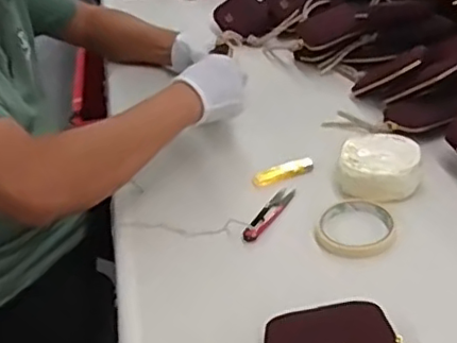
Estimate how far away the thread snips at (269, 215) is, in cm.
77.1
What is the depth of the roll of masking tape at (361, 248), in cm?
73.9
